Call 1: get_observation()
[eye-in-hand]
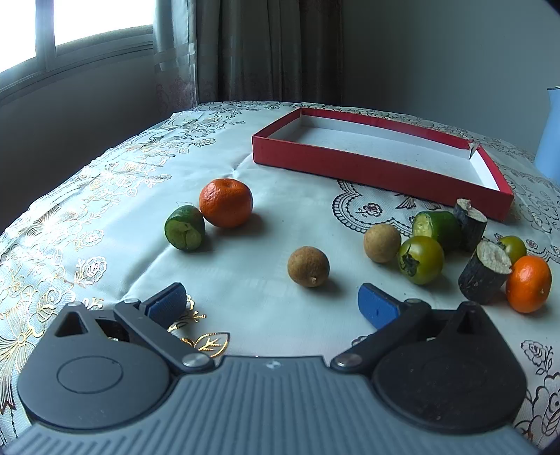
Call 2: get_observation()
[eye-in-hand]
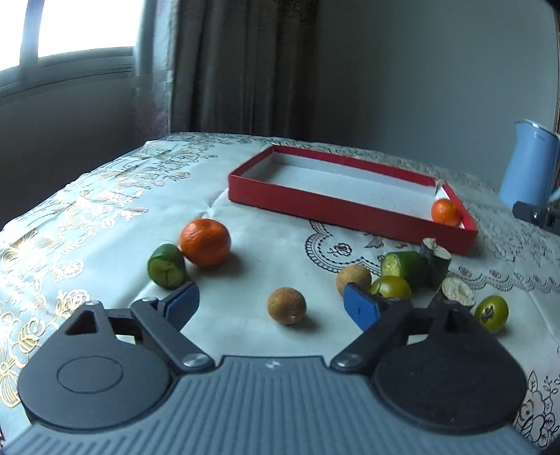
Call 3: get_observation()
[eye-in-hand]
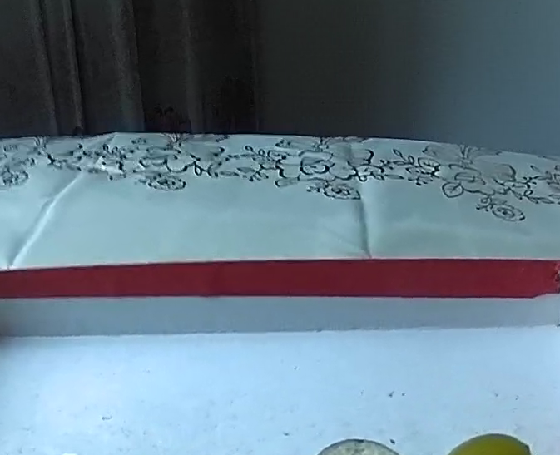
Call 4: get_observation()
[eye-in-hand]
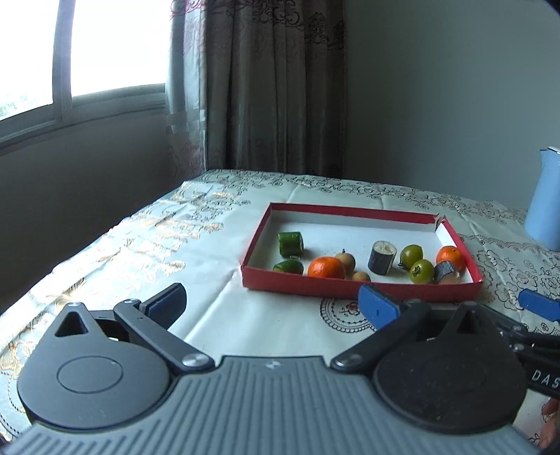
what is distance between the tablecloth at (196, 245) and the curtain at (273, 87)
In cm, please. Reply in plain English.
I'd say 70.9 cm.
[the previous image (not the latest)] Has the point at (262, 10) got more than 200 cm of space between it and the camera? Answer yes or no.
no
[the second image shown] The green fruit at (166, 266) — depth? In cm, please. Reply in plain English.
I'd say 18.6 cm.
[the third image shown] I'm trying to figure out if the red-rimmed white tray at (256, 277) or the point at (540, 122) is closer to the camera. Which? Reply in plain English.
The red-rimmed white tray at (256, 277).
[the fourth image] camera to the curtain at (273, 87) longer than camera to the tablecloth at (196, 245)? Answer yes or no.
yes
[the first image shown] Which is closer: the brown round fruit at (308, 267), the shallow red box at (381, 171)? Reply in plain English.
The brown round fruit sits closer.
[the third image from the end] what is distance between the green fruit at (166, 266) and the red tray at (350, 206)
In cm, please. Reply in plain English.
Estimated: 19.3 cm.
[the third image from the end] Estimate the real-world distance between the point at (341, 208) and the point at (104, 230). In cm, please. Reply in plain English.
The distance is about 26.3 cm.
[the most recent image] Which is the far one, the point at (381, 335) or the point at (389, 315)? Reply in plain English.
The point at (389, 315) is further.
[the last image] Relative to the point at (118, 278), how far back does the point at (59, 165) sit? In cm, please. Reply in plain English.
Something like 28.3 cm.
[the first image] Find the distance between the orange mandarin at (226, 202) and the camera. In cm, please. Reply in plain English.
Roughly 20.2 cm.
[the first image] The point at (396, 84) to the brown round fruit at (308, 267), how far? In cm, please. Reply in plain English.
Approximately 123.5 cm.
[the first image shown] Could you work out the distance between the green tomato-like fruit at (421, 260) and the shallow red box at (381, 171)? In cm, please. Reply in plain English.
12.7 cm
